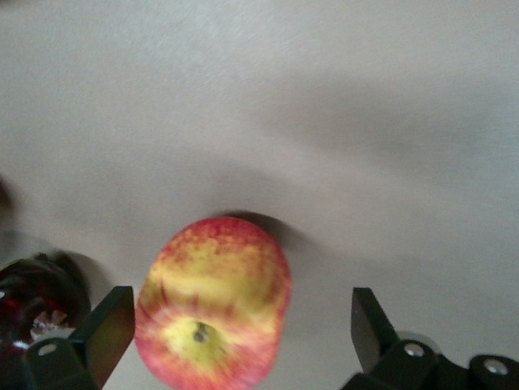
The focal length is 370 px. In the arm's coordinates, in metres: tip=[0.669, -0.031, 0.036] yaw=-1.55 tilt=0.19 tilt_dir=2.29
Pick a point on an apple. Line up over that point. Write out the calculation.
Apple: at (212, 302)
Spot straight below the gripper: (242, 307)
Error right in the image ~ -0.007 m
Error up in the image ~ 0.015 m
Image right, in the arm's axes = (cos(yaw), sin(yaw)) = (cos(-1.55), sin(-1.55)) = (0.021, -1.000)
Image up, in the arm's axes = (-sin(yaw), cos(yaw)) = (1.000, 0.021)
Move = error right * image right + error up * image up = -0.007 * (0.021, -1.000) + 0.015 * (1.000, 0.021) = (0.015, 0.007) m
Target = tip + move = (0.669, -0.031) + (0.015, 0.007) = (0.684, -0.024) m
Length of the move = sqrt(0.015**2 + 0.007**2) = 0.017 m
Already lined up (within 0.02 m)? 0.017 < 0.02, so yes
